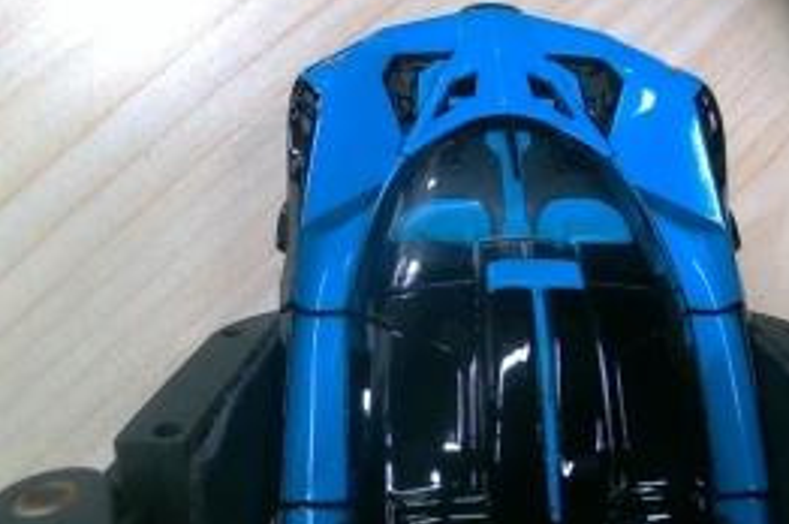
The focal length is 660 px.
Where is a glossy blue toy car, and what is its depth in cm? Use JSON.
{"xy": [525, 519], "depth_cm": 6.7}
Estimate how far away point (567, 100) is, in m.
0.09
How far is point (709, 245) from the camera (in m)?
0.09
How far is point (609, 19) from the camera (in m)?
0.14
